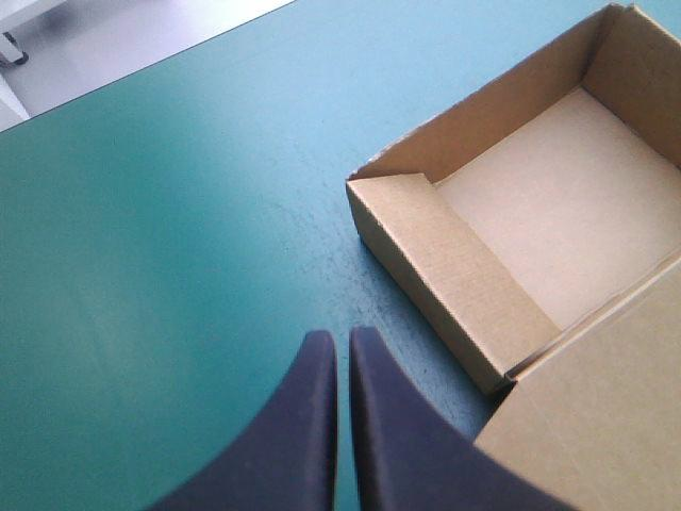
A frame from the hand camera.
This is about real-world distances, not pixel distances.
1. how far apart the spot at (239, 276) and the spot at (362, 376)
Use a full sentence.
The vector from the spot at (239, 276) to the spot at (362, 376) has a length of 0.415 meters.
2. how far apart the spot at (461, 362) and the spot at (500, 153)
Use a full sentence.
The vector from the spot at (461, 362) to the spot at (500, 153) has a length of 0.210 meters.
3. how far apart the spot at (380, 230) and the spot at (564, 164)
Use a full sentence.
The vector from the spot at (380, 230) to the spot at (564, 164) has a length of 0.217 meters.
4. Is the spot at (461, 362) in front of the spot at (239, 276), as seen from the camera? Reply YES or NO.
YES
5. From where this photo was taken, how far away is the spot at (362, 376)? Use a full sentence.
The spot at (362, 376) is at a depth of 0.093 meters.
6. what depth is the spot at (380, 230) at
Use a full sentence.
The spot at (380, 230) has a depth from the camera of 0.397 meters.
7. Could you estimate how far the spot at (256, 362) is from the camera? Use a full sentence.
The spot at (256, 362) is at a depth of 0.459 meters.
